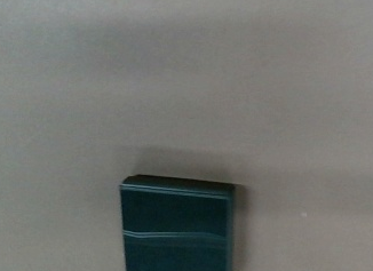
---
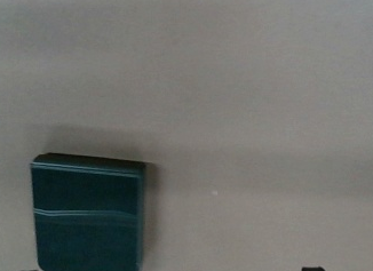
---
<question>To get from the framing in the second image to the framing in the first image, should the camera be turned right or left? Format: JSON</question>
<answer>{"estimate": "left"}</answer>
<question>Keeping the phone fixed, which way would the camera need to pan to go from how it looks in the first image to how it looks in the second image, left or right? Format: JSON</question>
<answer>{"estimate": "right"}</answer>
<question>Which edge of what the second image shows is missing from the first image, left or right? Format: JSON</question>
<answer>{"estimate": "right"}</answer>
